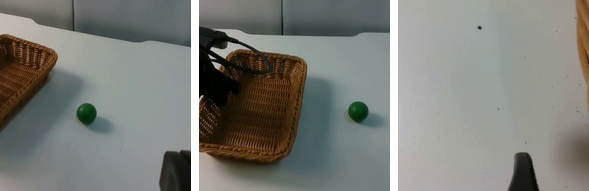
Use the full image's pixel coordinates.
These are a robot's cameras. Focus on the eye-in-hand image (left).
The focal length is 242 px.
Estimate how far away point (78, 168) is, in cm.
45.9
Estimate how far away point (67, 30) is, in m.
0.908
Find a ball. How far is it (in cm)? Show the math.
Location: (86, 113)
Edges: (80, 121), (93, 105)
Apparent span = √((93 - 80)² + (121 - 105)²) = 21 px
True span ≈ 4.4 cm
Depth = focal length × true span / apparent span = 242 × 4.4 / 21 = 50.7 cm
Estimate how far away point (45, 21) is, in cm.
91.2
